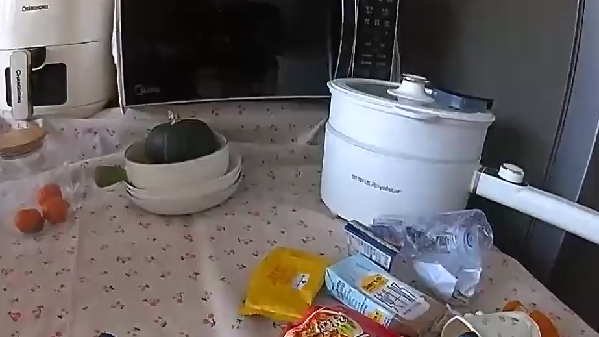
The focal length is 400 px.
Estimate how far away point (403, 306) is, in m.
0.348
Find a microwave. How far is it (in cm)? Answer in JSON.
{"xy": [252, 24], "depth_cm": 56.3}
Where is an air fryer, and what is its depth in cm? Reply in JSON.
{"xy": [54, 41], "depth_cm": 54.2}
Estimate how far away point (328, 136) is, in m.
0.533
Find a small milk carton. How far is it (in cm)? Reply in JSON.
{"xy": [375, 291], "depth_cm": 37.0}
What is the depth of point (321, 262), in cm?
43.1
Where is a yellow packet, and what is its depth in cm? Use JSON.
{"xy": [284, 281], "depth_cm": 40.7}
